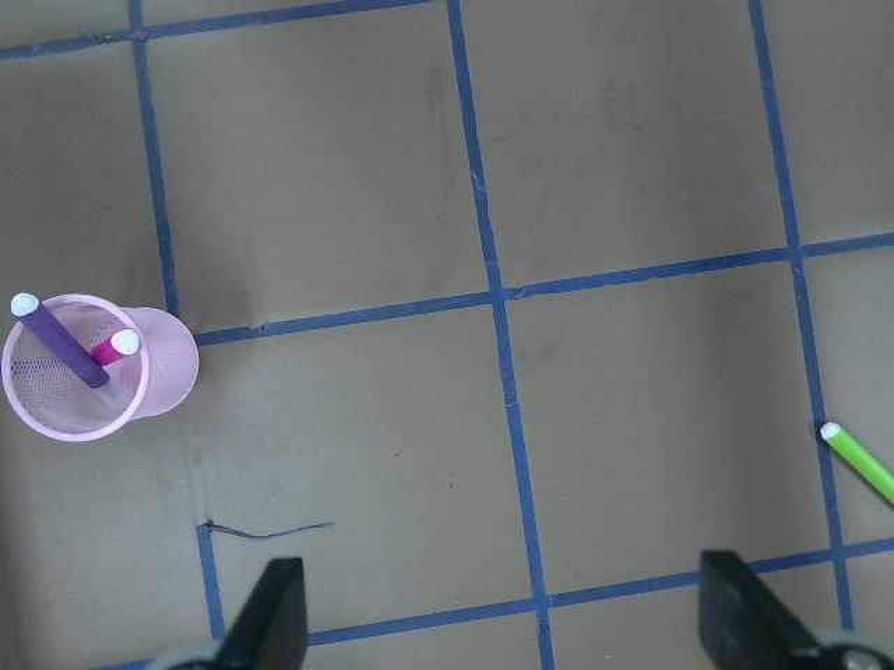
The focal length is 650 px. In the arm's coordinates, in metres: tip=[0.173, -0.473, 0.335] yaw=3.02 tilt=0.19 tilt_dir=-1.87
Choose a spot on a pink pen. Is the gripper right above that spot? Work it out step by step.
Pink pen: at (122, 342)
Where the gripper would land: (454, 443)
Offset right in the image ~ -0.196 m
Offset up in the image ~ 0.074 m
Image right, in the arm's axes = (cos(yaw), sin(yaw)) = (cos(3.02), sin(3.02)) = (-0.993, 0.121)
Image up, in the arm's axes = (-sin(yaw), cos(yaw)) = (-0.121, -0.993)
Move = offset right * image right + offset up * image up = -0.196 * (-0.993, 0.121) + 0.074 * (-0.121, -0.993) = (0.186, -0.097) m
New position = tip + move = (0.173, -0.473) + (0.186, -0.097) = (0.359, -0.570) m
Distance to move = sqrt(0.186**2 + (-0.097)**2) = 0.210 m
Lined up (within 0.02 m)? 0.210 >= 0.02, so no
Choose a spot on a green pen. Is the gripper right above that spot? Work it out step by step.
Green pen: at (833, 433)
Where the gripper would land: (454, 443)
Offset right in the image ~ 0.292 m
Offset up in the image ~ 0.001 m
Image right, in the arm's axes = (cos(yaw), sin(yaw)) = (cos(3.02), sin(3.02)) = (-0.993, 0.121)
Image up, in the arm's axes = (-sin(yaw), cos(yaw)) = (-0.121, -0.993)
Move = offset right * image right + offset up * image up = 0.292 * (-0.993, 0.121) + 0.001 * (-0.121, -0.993) = (-0.290, 0.034) m
New position = tip + move = (0.173, -0.473) + (-0.290, 0.034) = (-0.117, -0.439) m
Distance to move = sqrt((-0.290)**2 + 0.034**2) = 0.292 m
Lined up (within 0.02 m)? 0.292 >= 0.02, so no
